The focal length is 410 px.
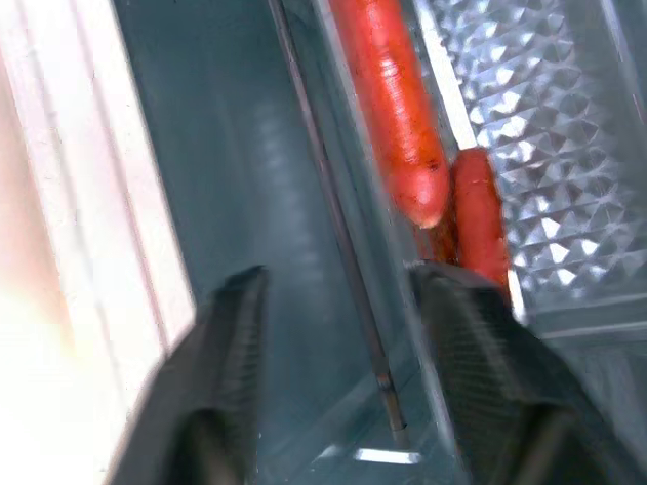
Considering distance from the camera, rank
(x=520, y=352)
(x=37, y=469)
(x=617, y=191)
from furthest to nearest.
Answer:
(x=617, y=191) → (x=37, y=469) → (x=520, y=352)

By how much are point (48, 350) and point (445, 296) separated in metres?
0.123

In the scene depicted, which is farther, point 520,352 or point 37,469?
point 37,469

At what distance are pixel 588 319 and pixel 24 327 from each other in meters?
0.230

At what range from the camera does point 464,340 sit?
7.0cm

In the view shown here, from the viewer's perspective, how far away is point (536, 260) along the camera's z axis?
206 mm

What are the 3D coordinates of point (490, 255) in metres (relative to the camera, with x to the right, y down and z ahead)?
(0.057, 0.005, 0.139)

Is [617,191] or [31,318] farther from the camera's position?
[617,191]

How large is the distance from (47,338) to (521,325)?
135mm

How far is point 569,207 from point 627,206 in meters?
0.022

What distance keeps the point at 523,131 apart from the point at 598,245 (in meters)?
0.065

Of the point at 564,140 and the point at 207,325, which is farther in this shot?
the point at 564,140

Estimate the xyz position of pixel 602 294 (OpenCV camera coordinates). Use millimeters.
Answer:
(134, 25, 195)

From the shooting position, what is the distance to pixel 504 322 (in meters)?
0.067

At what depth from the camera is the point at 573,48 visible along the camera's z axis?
18.5cm

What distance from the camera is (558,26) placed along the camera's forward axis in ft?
0.610

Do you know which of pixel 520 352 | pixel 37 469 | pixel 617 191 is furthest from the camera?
pixel 617 191

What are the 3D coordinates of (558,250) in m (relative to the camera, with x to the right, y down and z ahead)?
(0.116, 0.004, 0.201)

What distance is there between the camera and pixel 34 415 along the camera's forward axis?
118 mm

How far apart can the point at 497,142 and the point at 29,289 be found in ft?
0.687

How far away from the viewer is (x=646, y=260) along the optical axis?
0.184 metres

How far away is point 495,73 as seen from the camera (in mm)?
203

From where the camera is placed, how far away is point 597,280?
195 millimetres
